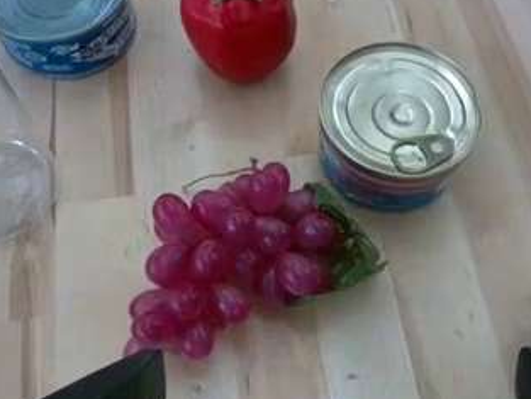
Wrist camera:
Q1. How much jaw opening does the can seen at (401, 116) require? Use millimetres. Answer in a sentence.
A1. Edge to edge, the can seen at (401, 116) spans 83 millimetres.

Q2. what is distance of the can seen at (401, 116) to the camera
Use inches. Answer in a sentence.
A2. From the viewpoint of this photo, the can seen at (401, 116) is 11.2 inches away.

